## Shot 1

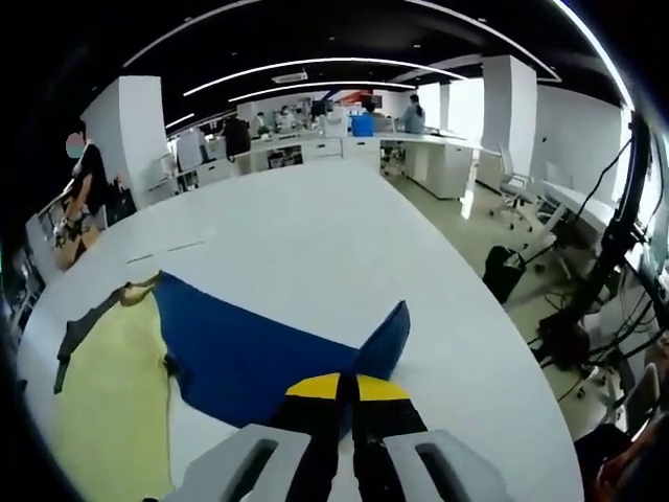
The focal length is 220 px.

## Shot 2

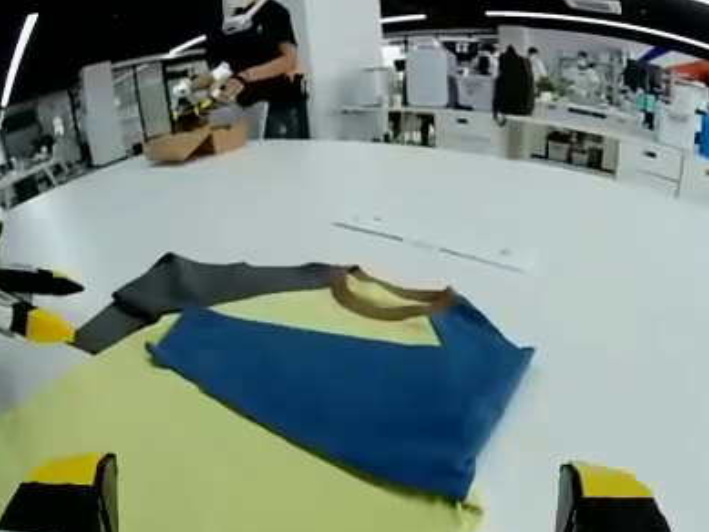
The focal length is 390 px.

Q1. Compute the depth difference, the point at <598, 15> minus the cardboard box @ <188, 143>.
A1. 110.5 inches farther.

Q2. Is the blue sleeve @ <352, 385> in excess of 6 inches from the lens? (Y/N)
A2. Y

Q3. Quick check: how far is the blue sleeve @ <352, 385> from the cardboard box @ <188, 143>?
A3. Somewhere around 48.7 inches.

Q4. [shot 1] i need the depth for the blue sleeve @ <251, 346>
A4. It's roughly 7.8 inches from the lens.

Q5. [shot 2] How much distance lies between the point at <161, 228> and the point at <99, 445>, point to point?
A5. That's roughly 19.6 inches.

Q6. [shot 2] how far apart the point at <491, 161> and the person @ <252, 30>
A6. I get 45.7 inches.

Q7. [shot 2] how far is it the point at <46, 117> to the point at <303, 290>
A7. About 232.1 inches, straight-line.

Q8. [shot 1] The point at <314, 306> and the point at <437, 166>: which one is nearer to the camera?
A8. It looks like the point at <314, 306> is nearer.

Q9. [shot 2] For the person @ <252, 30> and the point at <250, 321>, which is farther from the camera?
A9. the person @ <252, 30>

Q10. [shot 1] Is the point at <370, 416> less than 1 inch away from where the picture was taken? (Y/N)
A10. N

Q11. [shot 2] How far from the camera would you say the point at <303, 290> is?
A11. Depth: 16.4 inches.

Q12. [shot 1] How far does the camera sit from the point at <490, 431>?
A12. I'd say 4.7 inches.

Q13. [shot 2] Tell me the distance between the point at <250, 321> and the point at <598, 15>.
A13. About 258.5 inches, straight-line.

